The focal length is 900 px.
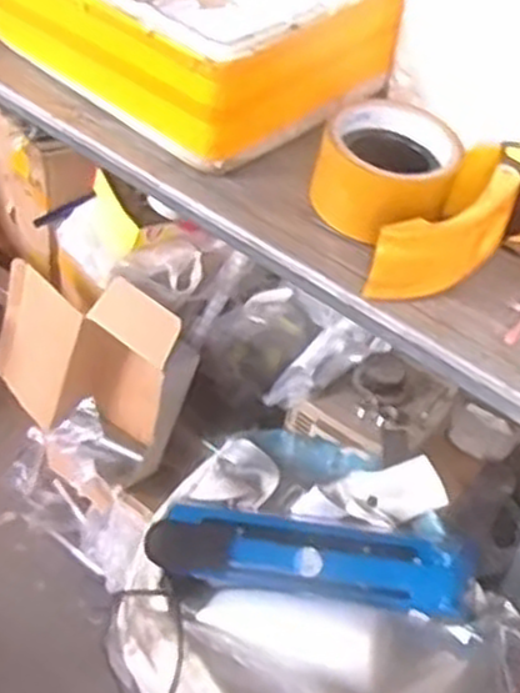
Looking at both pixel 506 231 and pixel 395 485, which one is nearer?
pixel 506 231

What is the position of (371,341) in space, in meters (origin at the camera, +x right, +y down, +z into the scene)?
(0.154, -0.008, 1.253)

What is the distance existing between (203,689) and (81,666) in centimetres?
44.3

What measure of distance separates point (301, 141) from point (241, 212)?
0.095 metres

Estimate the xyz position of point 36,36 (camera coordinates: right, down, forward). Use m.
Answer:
(-0.181, -0.251, 0.702)

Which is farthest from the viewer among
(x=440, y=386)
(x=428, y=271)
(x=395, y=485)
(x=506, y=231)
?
(x=440, y=386)

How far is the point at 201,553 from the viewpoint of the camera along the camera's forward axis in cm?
78.7

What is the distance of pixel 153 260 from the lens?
1262 mm

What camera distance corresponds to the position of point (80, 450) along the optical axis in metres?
1.268

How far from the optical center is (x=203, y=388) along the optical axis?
1.298 m

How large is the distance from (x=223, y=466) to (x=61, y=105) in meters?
0.412

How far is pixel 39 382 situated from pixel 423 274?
0.911 meters

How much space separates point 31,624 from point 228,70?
2.938 feet

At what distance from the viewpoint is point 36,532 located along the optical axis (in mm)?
1329

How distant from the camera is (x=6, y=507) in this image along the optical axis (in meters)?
1.348

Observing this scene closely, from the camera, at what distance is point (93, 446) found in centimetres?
126.9

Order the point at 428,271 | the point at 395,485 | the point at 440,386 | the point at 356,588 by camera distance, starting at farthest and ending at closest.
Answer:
the point at 440,386 → the point at 395,485 → the point at 356,588 → the point at 428,271

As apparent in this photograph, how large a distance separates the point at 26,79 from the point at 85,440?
66.2 cm

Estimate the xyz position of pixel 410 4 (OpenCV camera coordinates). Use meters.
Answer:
(0.114, -0.260, 0.668)

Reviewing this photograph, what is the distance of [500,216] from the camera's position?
58.5cm

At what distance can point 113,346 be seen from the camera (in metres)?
1.250

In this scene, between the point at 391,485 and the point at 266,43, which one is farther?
the point at 391,485
